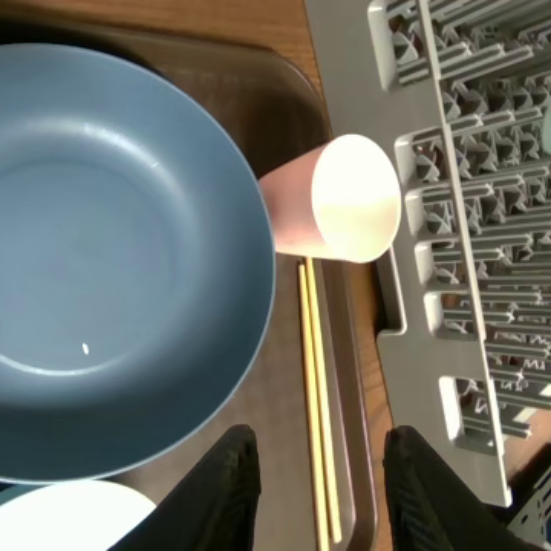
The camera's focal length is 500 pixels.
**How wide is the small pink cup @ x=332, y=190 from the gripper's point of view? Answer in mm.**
84 mm.

